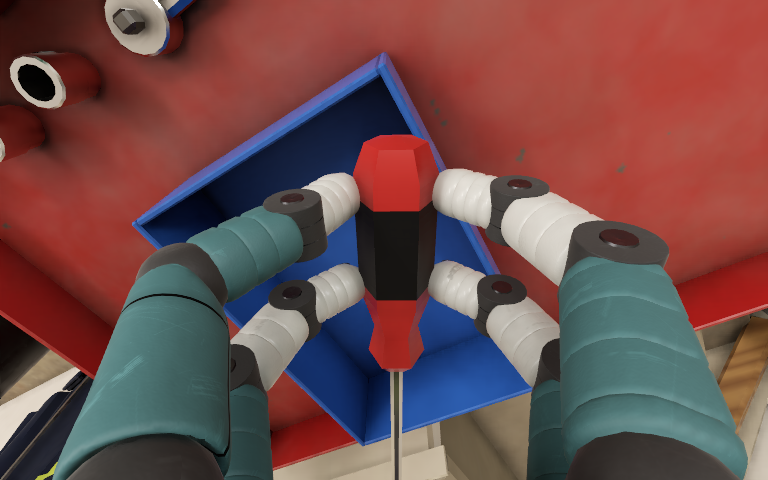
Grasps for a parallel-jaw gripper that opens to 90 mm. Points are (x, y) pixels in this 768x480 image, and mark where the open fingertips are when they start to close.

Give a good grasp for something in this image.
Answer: [[46, 29], [95, 120]]

